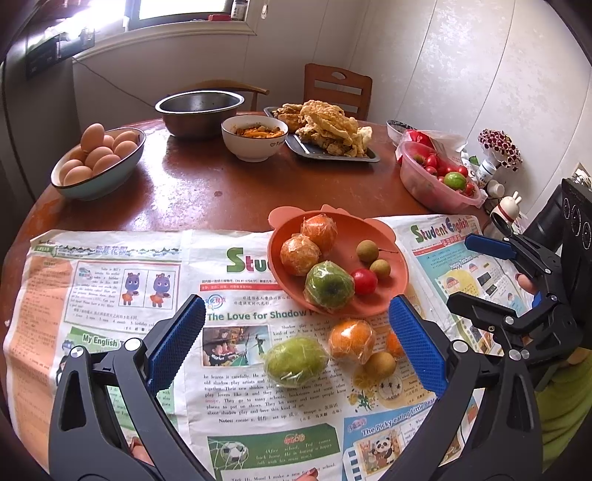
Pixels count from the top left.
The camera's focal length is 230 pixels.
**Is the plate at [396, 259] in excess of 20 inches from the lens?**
No.

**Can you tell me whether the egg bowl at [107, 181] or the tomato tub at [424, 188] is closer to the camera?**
That would be the egg bowl.

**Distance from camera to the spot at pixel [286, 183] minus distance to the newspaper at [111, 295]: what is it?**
The spot at pixel [286, 183] sits 7.0 inches further back.

